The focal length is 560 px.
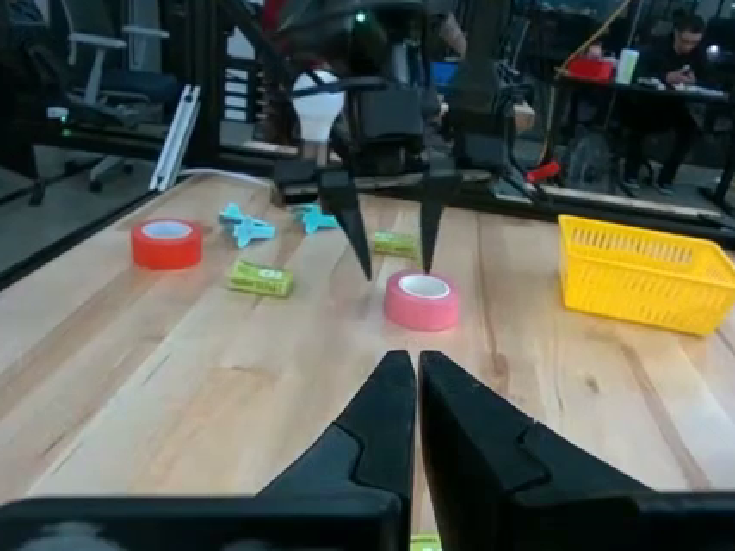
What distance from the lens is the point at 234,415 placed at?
32.9cm

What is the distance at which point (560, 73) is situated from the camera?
11.659ft

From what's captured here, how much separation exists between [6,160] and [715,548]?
3596 millimetres

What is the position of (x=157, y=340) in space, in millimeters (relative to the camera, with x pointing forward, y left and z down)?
(389, 146, 45)

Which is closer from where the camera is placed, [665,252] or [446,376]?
[446,376]

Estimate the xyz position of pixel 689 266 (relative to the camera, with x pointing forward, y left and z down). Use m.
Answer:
(0.540, -0.314, -0.009)

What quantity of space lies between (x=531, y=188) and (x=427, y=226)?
361mm

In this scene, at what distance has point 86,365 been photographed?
13.94 inches

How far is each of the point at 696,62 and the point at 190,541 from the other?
4436 mm

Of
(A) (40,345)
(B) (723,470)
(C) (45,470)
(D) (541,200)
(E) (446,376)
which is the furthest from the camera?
(D) (541,200)

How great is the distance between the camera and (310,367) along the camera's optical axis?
0.38 m

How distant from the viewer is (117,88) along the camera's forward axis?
3.02 metres

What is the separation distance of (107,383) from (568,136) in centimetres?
368.9

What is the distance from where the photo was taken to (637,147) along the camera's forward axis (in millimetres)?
3685

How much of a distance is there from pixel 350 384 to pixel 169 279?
19.5cm

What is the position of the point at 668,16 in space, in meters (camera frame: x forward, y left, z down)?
(3.535, -1.911, -1.641)

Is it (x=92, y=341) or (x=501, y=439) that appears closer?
(x=501, y=439)

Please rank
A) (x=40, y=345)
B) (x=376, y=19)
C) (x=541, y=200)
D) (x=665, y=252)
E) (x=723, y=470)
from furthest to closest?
(x=541, y=200) > (x=665, y=252) > (x=376, y=19) > (x=40, y=345) > (x=723, y=470)

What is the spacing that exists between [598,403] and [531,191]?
0.43 m

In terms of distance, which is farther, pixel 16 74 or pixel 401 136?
pixel 16 74

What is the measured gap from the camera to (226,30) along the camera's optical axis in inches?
27.36

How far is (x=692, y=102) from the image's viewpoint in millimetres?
3561

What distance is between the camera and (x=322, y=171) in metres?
0.44
